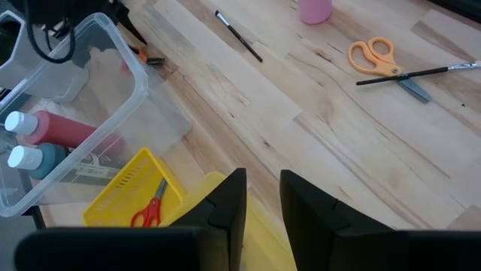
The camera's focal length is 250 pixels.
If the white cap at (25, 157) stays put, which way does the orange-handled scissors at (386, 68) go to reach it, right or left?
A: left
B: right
A
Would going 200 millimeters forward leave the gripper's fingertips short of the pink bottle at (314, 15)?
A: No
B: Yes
B
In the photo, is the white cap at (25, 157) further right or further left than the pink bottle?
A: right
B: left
B
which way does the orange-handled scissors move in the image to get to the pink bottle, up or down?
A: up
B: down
A
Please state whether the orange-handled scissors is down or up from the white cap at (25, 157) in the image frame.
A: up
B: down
A
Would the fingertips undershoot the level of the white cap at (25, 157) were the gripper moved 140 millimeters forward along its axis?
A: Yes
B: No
A
